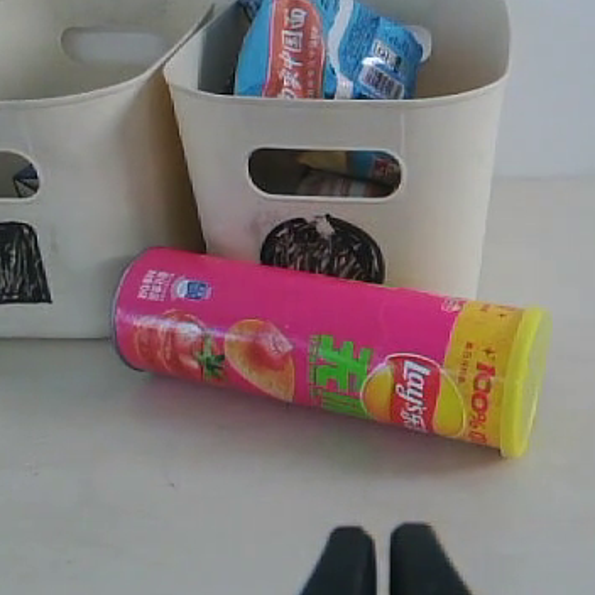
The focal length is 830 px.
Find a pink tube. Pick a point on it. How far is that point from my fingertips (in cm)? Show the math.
Where the fingertips would meet: at (384, 581), depth ≈ 12.0 cm
Pink tube: at (327, 349), depth ≈ 38.4 cm
Ahead = object depth − fingertip depth = 38.4 − 12.0 = 26.4 cm
Right of the fingertips ≈ -2.8 cm
Down from the fingertips ≈ -3.7 cm
Straight-line distance = √(ahead² + right² + down²) = √(26.4² + (-2.8)² + (-3.7)²) = 26.8 cm
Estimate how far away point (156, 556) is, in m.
0.351
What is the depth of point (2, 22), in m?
0.577
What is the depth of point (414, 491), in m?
0.381
